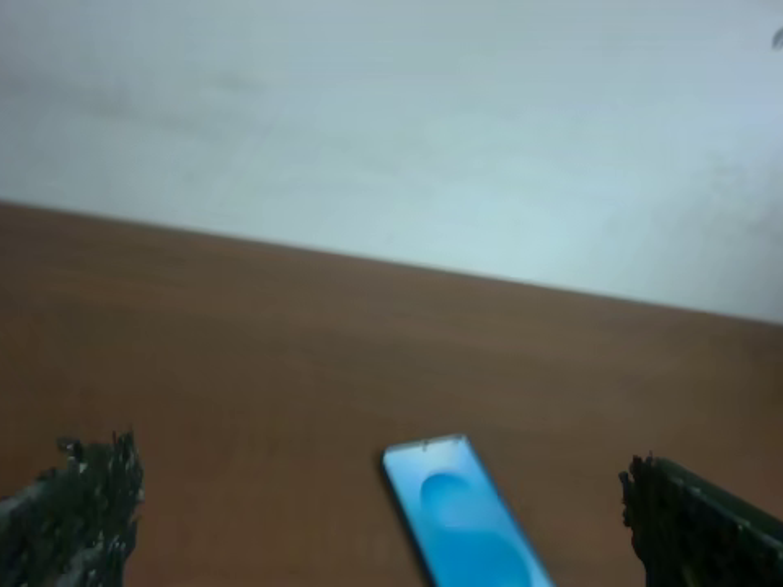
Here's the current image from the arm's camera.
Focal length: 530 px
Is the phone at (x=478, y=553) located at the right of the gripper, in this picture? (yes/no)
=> Yes.
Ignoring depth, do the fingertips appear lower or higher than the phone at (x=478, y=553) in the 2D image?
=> Higher.
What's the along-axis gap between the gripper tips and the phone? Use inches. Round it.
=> Approximately 6 in.
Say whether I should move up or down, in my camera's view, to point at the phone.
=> Down.
